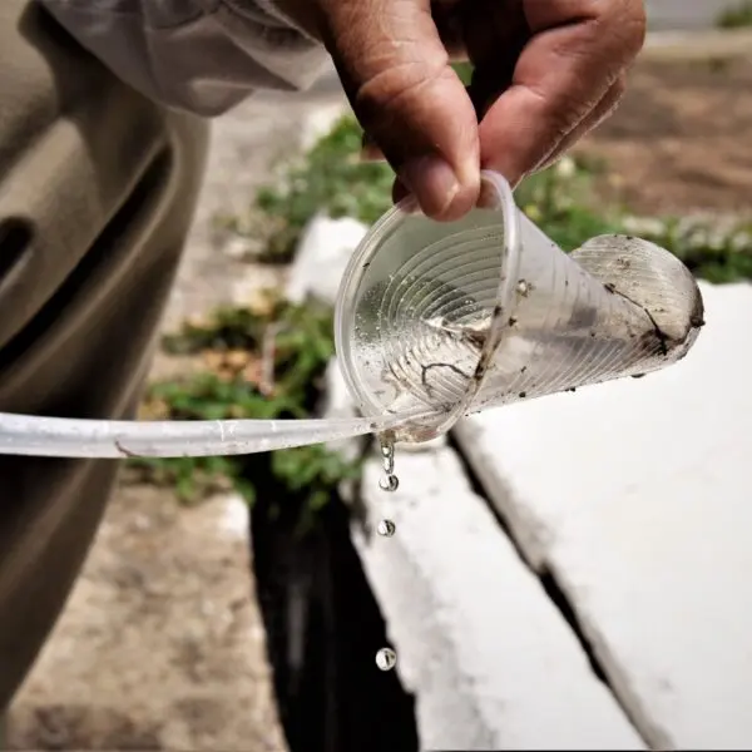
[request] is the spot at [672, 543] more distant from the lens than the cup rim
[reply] Yep.
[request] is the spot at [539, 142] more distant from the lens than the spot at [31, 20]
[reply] Nope.
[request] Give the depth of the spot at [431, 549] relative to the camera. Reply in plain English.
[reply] Measured from the camera, the spot at [431, 549] is 610 mm away.
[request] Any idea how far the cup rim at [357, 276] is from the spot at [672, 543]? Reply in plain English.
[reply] As the crow flies, the cup rim at [357, 276] to the spot at [672, 543] is 192 mm.
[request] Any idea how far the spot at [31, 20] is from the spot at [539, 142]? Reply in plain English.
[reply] The direct distance between the spot at [31, 20] and the spot at [539, 142] works out to 168 mm.
